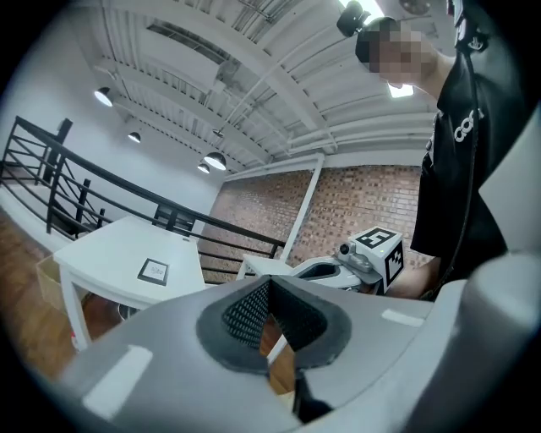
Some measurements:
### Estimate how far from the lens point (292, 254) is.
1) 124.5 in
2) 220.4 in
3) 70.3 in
3) 70.3 in

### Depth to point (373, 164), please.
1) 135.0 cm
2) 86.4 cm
1) 135.0 cm

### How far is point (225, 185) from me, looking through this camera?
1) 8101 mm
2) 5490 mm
2) 5490 mm

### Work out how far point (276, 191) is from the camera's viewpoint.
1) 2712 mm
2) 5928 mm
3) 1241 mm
1) 2712 mm

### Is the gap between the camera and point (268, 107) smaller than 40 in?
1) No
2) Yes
1) No

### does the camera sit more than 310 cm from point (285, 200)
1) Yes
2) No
2) No

